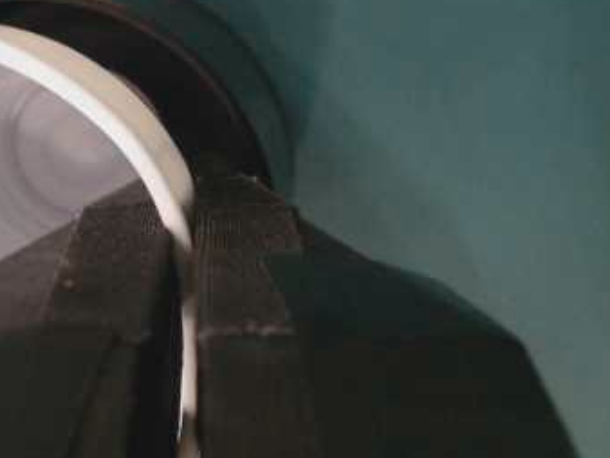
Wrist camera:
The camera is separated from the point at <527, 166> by 22.8 centimeters.
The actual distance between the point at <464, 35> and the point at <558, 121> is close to 2.6 centimeters.
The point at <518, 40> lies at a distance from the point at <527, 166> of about 2.5 centimeters.
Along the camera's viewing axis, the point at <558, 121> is 22.6 centimeters out.
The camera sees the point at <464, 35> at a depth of 22.2 centimeters.
